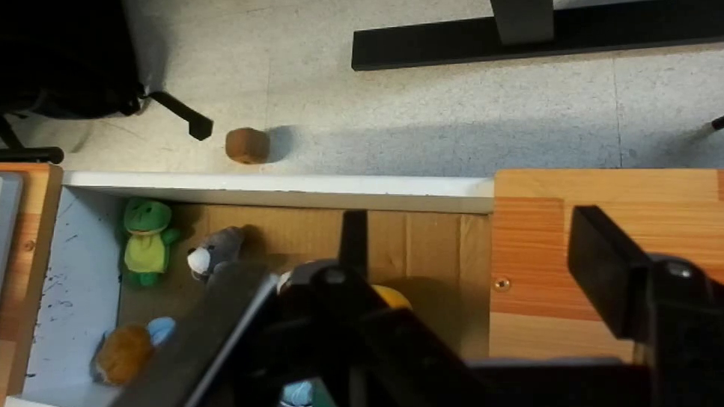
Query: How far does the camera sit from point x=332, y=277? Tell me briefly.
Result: 4.8 inches.
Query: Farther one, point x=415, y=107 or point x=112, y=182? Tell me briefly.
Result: Point x=415, y=107, it's more distant.
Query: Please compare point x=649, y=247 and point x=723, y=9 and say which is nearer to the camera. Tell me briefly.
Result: The nearer one is point x=649, y=247.
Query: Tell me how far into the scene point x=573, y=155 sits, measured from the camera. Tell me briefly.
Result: The depth is 33.0 inches.
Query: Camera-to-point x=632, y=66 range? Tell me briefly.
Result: The camera is 32.8 inches from point x=632, y=66.
